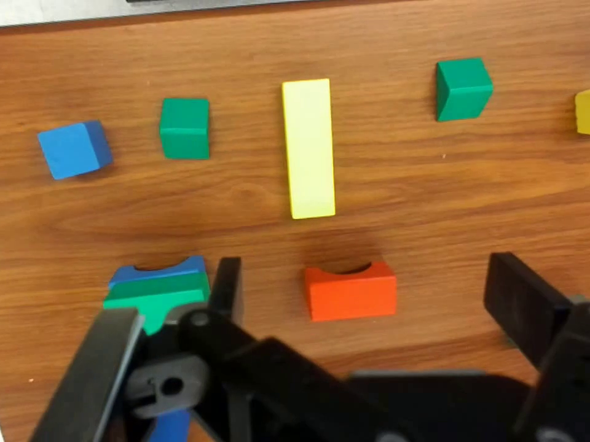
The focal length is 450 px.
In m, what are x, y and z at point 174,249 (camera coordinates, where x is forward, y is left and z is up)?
(0.329, 0.088, -0.021)

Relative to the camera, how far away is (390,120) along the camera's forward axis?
0.32m

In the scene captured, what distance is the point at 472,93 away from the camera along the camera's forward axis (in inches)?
11.58

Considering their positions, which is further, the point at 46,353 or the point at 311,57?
the point at 46,353

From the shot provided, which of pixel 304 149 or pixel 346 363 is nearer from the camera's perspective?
pixel 304 149

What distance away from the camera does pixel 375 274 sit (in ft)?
1.07

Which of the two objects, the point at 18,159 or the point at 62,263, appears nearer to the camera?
the point at 18,159

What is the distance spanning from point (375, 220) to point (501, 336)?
15.2cm

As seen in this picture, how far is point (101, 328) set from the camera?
0.10m

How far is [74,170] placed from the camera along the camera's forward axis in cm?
27.6

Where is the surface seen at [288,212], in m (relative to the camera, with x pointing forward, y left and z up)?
(0.328, 0.005, 0.006)

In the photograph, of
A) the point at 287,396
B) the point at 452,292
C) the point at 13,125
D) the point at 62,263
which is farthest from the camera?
the point at 452,292

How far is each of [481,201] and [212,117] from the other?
20.6 centimetres

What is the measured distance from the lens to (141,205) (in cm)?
31.8

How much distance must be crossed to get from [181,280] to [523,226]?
0.26 m

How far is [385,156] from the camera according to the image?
0.32 m

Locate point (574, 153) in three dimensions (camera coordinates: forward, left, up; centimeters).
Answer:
(33.3, -20.5, 5.0)

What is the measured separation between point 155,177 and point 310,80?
12.5 cm

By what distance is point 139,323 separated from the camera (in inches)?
4.29

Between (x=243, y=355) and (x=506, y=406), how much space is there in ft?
0.17

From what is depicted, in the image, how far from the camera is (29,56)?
0.28 m

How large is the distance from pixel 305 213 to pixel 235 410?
221mm

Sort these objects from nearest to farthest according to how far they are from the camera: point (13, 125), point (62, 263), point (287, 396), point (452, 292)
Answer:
point (287, 396), point (13, 125), point (62, 263), point (452, 292)
